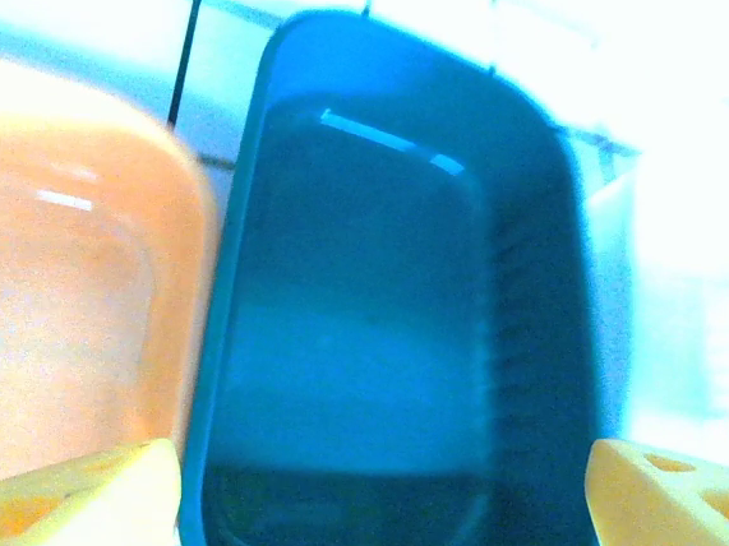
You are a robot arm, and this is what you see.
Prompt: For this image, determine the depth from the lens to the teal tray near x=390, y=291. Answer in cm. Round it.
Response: Roughly 26cm.

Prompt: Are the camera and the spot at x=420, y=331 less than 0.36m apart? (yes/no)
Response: yes

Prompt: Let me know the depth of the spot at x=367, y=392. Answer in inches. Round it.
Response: Looks like 9in.

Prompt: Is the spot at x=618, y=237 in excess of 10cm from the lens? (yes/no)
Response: yes

